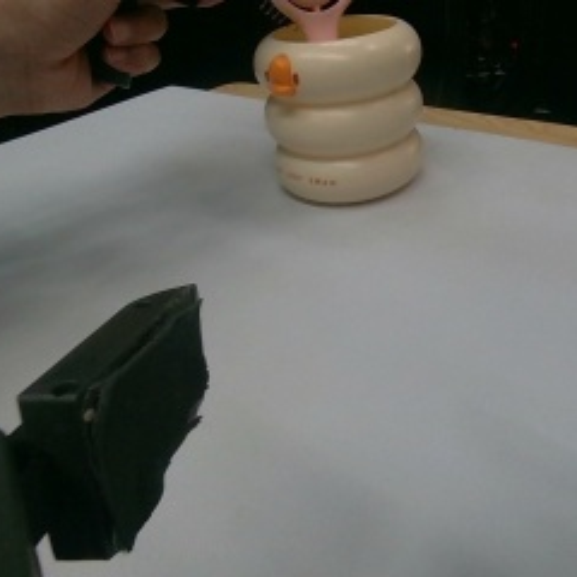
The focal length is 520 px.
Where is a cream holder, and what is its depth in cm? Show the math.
Position in the image: (344, 102)
Opposite edges: (334, 41), (362, 199)
Apparent span = sqrt((362 - 334)^2 + (199 - 41)^2) = 160 px
Physical span: about 9.2 cm
Distance from the camera = focal length * physical span / apparent span = 520 * 9.2 / 160 = 29.9 cm
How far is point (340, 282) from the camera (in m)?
0.270
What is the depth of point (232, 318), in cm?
25.5
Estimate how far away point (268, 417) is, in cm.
20.3
